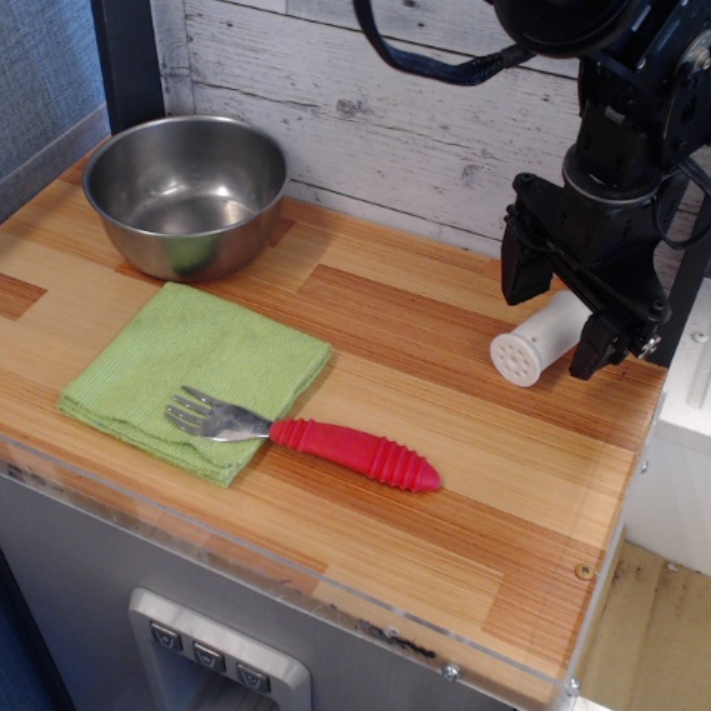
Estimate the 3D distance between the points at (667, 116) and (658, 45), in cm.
3.8
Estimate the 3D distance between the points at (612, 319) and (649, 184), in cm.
6.4
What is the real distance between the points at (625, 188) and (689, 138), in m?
0.029
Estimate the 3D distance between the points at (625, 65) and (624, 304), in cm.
13.6
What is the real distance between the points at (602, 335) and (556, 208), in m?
0.064
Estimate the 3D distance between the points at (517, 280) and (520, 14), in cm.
20.6
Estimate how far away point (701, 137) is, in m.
0.356
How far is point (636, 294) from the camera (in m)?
0.390
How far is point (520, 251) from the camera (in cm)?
43.6
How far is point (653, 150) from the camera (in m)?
0.352
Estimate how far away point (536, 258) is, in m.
0.449
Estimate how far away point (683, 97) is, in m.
0.317
